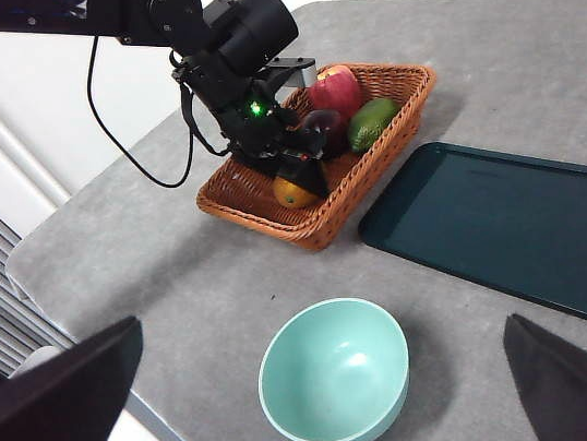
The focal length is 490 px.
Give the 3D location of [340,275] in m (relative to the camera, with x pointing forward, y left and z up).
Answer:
(0.506, -0.049, -0.057)

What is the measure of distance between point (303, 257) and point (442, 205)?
0.159 m

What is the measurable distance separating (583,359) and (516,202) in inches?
16.50

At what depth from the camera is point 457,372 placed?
39.0 centimetres

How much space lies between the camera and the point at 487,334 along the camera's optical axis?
0.402 metres

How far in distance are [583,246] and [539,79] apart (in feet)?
0.896

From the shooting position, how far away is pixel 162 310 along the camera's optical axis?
0.572 meters

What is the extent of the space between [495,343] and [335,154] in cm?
30.8

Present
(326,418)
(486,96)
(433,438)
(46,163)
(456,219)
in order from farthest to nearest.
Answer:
(46,163)
(486,96)
(456,219)
(326,418)
(433,438)

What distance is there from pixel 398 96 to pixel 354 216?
18.3cm

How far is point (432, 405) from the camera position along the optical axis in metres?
0.381

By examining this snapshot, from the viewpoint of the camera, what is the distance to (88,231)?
743mm

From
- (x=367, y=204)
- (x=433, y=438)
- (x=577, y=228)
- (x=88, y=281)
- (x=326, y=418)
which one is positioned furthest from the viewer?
(x=88, y=281)

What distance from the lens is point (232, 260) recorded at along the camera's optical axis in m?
0.585

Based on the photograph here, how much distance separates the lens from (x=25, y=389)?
90mm

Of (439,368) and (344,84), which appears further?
(344,84)

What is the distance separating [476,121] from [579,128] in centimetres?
11.5

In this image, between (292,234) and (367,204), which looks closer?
(292,234)

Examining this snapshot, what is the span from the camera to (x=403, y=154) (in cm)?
59.7

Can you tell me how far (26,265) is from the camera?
0.742 m

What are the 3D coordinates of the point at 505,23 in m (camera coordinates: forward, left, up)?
(0.709, -0.313, 0.292)

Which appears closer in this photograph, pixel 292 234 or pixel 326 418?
pixel 326 418

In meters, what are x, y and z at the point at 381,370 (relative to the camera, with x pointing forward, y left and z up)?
(0.398, -0.071, -0.122)
